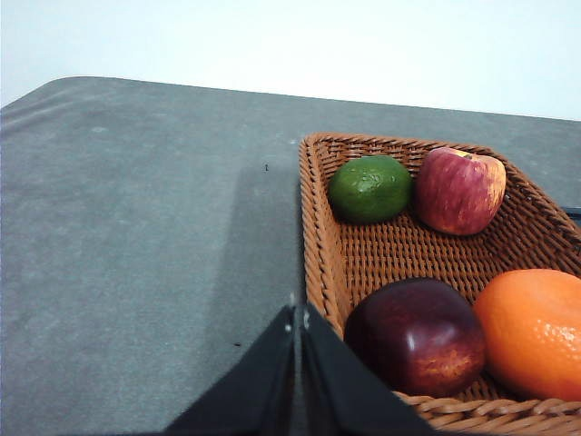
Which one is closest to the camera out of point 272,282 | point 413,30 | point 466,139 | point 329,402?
point 329,402

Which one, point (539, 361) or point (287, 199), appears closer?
point (539, 361)

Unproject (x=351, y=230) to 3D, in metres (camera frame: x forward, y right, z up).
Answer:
(0.358, 0.043, -0.011)

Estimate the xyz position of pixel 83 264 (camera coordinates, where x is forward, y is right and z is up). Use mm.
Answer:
(306, -161, -35)

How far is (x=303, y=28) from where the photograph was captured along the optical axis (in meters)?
0.655

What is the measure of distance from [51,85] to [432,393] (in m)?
0.697

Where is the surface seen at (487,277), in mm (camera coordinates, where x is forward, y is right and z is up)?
(322, 144, -47)

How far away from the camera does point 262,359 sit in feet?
0.304

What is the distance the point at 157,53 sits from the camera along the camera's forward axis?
0.674m

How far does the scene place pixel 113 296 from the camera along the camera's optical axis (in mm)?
282

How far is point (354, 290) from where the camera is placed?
0.294 m

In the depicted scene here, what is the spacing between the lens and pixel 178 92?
0.679 meters

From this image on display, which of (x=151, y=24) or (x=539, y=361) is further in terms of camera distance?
(x=151, y=24)

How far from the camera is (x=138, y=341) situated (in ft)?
0.833

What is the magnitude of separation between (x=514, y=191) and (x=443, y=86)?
0.413 metres

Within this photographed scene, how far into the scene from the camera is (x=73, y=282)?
290 millimetres

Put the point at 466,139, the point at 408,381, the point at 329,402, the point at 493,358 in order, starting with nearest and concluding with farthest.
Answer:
1. the point at 329,402
2. the point at 408,381
3. the point at 493,358
4. the point at 466,139

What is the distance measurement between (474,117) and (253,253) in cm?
54.3

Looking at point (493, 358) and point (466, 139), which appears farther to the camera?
point (466, 139)

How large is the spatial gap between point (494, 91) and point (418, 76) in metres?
0.136

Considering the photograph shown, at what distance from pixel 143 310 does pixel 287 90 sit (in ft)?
1.719

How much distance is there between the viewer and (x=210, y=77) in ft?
2.289

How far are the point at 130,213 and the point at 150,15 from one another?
42.1 cm
